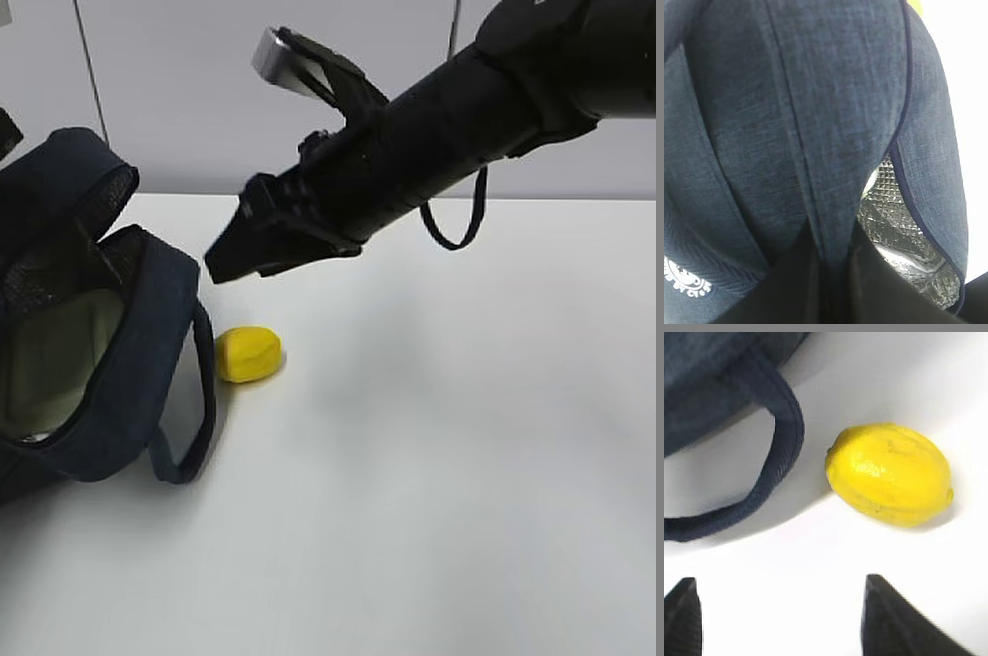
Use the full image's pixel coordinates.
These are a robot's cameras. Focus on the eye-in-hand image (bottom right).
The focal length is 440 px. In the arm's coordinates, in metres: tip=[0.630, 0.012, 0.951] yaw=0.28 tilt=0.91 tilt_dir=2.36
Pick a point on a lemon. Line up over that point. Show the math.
Lemon: pixel (889, 473)
Where the gripper would land: (929, 637)
Gap right in the image ≈ -0.002 m
Gap up in the image ≈ 0.088 m
Image right, in the arm's axes = (cos(yaw), sin(yaw)) = (cos(0.28), sin(0.28)) = (0.961, 0.276)
Image up, in the arm's axes = (-sin(yaw), cos(yaw)) = (-0.276, 0.961)
Move = gap right * image right + gap up * image up = -0.002 * (0.961, 0.276) + 0.088 * (-0.276, 0.961) = (-0.026, 0.084) m
Target = tip + move = (0.630, 0.012) + (-0.026, 0.084) = (0.604, 0.096) m
Length of the move = sqrt((-0.026)^2 + 0.084^2) = 0.088 m
Lined up before the move (within 0.02 m)? 0.088 >= 0.02, so no
